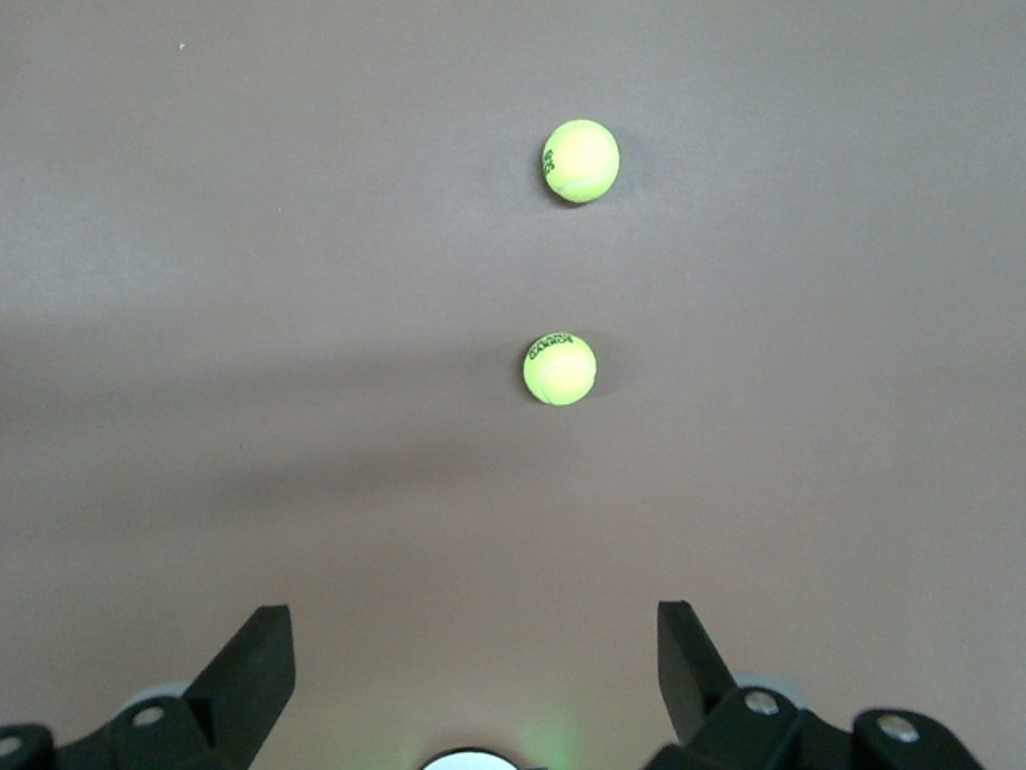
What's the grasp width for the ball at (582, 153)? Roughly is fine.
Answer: 65 mm
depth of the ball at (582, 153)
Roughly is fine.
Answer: 525 mm
